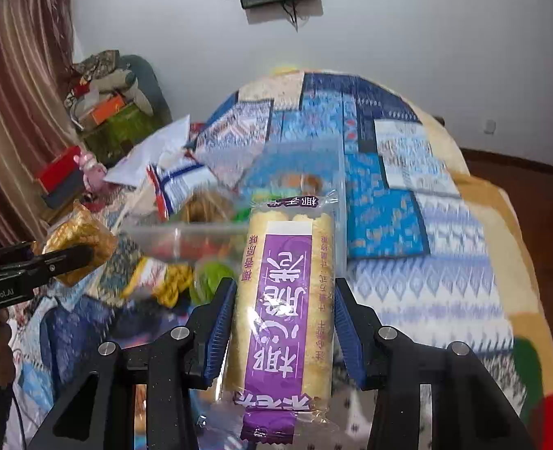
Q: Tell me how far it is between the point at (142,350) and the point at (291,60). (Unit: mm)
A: roughly 1474 mm
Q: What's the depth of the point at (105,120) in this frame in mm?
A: About 1198 mm from the camera.
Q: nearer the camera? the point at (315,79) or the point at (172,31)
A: The point at (315,79), I think.
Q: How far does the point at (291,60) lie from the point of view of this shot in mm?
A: About 1188 mm from the camera.
